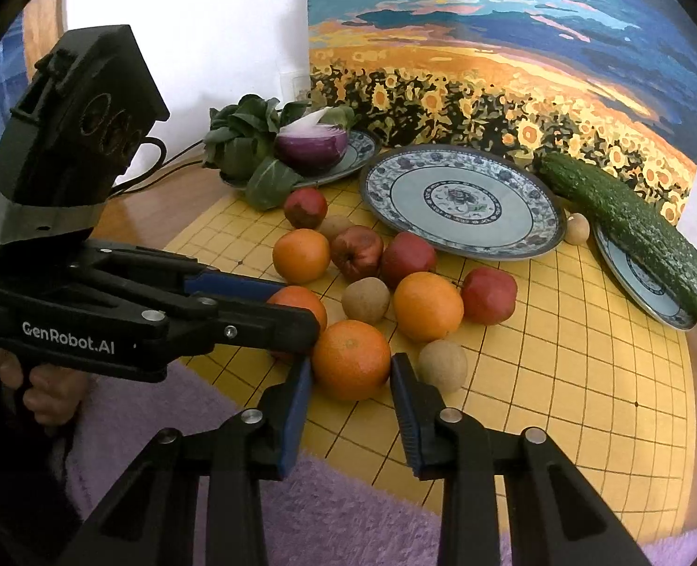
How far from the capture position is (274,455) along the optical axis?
2.60 inches

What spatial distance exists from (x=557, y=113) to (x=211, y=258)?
346mm

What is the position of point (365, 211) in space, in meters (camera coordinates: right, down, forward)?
(0.014, -0.057, 0.224)

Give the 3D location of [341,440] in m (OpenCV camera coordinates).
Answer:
(-0.003, 0.070, 0.113)

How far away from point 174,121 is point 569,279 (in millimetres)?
527

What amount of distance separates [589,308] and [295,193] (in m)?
0.22

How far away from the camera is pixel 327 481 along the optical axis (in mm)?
100

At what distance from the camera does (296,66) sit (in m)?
0.33

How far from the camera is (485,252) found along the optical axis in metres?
0.17

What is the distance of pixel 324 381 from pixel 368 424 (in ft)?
0.10

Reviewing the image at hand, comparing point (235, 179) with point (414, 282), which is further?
point (235, 179)

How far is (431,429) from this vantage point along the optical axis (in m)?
0.07

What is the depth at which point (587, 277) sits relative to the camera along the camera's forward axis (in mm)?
161

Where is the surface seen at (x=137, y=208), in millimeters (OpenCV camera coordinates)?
(-277, -99, 295)

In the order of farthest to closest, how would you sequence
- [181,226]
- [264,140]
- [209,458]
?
1. [181,226]
2. [264,140]
3. [209,458]

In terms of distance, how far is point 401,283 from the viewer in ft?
0.46

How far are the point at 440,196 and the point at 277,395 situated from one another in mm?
202

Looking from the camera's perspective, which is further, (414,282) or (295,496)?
(414,282)

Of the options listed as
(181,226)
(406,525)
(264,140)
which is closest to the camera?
(406,525)

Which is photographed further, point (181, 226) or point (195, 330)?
point (181, 226)

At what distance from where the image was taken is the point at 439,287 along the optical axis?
0.426ft

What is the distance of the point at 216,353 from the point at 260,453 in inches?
3.76

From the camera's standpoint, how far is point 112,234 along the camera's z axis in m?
0.26
